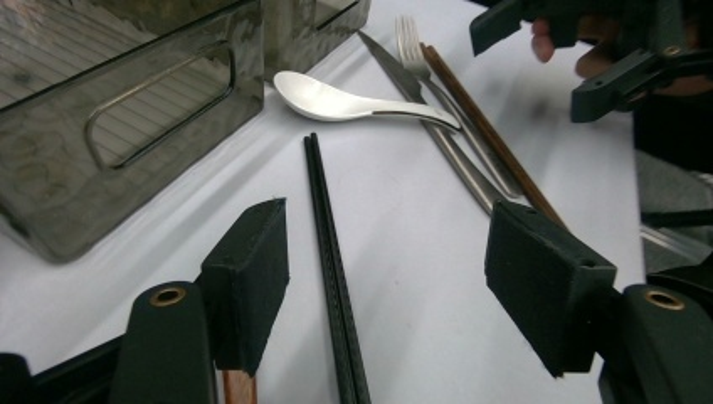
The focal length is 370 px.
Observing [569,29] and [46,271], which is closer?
[46,271]

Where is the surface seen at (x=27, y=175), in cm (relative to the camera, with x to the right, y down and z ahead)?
(-11.3, -0.9, 12.5)

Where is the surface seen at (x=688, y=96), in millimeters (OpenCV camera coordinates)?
(224, -71, 245)

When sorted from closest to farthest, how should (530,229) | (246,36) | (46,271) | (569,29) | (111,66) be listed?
(530,229) < (111,66) < (46,271) < (246,36) < (569,29)

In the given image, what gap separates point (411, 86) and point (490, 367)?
8.24 inches

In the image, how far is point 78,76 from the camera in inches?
4.85

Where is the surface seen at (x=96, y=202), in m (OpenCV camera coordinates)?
(-0.112, 0.000, 0.156)

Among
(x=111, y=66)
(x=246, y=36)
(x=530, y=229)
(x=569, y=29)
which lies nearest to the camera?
(x=530, y=229)

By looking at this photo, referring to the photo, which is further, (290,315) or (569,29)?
(569,29)

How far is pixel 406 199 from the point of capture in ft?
0.719

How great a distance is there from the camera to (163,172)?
18.5 cm

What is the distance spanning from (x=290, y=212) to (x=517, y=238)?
0.134 metres

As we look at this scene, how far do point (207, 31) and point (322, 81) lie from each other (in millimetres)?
123

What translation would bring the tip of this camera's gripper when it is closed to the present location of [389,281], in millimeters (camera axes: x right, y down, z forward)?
(7, 33, 70)

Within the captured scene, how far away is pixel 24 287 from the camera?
0.495 ft

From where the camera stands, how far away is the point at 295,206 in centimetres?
20.1

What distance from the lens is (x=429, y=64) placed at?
321mm

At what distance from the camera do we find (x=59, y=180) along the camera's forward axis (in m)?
0.136

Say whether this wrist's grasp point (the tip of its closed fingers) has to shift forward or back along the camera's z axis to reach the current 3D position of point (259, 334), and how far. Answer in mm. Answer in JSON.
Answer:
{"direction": "back", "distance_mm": 37}

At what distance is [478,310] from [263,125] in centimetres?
16.8

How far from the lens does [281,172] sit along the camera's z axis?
0.703 feet

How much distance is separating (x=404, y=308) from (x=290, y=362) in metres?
0.058

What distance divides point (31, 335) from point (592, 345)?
0.615ft

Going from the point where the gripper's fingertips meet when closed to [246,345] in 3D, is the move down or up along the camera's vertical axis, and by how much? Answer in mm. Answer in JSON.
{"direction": "down", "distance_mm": 21}

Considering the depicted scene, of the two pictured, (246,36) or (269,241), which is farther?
(246,36)

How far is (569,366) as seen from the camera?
0.074m

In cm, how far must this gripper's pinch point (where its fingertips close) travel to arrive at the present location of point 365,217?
9.1
